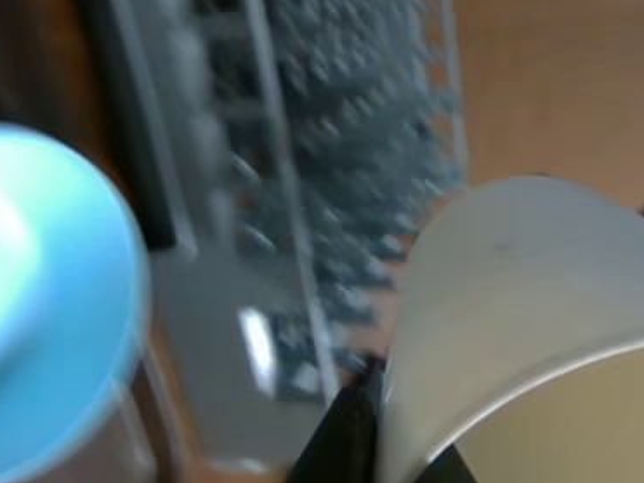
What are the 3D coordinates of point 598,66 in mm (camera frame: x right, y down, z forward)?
(399, -252, 769)

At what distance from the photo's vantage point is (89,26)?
0.926 ft

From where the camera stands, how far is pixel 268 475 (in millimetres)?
462

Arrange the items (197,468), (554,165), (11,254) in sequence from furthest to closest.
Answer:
(554,165) → (197,468) → (11,254)

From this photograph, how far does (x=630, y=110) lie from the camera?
779 millimetres

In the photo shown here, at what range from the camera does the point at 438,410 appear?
7.1cm

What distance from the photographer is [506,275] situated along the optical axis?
3.63 inches

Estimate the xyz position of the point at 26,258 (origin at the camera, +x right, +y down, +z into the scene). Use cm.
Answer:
(-12.4, 0.7, 25.1)

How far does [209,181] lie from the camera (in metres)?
0.295

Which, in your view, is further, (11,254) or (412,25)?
(412,25)

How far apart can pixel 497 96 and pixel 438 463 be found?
2.785 ft

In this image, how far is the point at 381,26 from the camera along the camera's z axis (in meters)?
0.580

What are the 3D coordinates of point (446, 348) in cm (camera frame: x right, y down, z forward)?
(1.8, 1.6, 8.2)

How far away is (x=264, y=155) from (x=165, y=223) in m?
0.074

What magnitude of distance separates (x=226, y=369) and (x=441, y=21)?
519 millimetres

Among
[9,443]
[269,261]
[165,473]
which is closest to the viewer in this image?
[9,443]

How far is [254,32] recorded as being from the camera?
25.3 centimetres

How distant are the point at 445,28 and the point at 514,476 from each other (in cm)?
64.2

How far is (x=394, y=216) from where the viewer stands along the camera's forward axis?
588 millimetres

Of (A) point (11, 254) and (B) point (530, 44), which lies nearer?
(A) point (11, 254)

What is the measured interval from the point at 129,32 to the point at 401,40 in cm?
40.2

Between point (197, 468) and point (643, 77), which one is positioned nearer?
point (197, 468)

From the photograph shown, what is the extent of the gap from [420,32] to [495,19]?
20.9 cm
